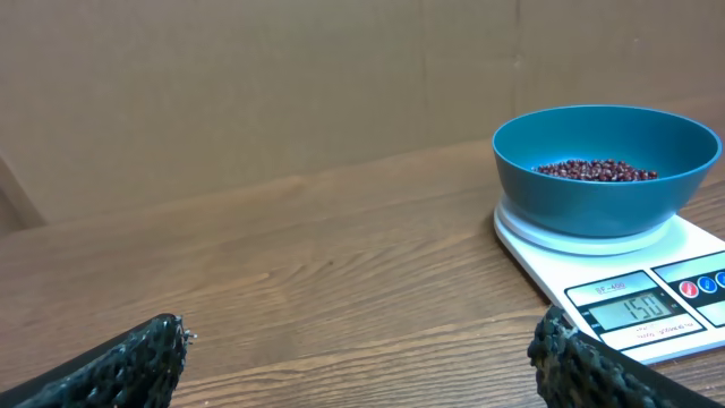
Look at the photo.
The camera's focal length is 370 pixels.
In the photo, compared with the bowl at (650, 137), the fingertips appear lower.
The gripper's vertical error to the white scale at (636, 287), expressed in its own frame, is 10.5 cm down.
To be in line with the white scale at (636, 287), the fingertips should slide 20.6 cm right.
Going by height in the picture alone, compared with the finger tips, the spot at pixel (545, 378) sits lower.
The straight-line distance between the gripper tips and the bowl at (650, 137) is 38.3 cm.
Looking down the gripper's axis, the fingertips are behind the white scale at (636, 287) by 15.0 cm.
